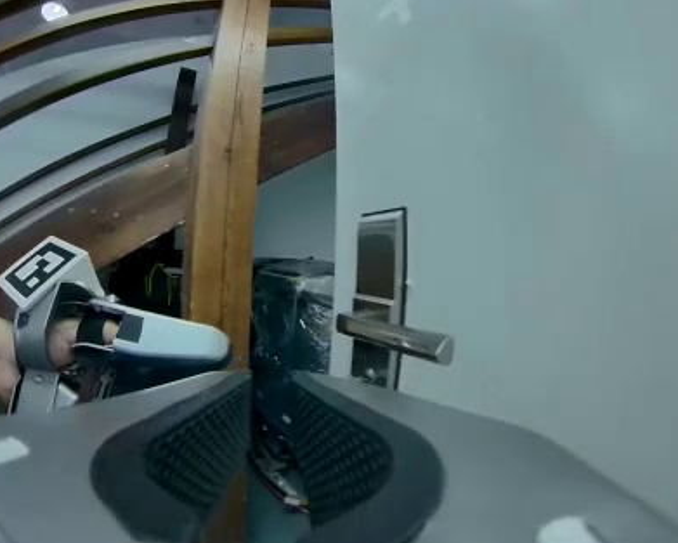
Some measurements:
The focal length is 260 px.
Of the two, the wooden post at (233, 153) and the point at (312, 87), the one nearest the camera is the wooden post at (233, 153).
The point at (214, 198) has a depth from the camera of 56.4 cm.
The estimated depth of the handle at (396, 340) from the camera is 21.9 cm.
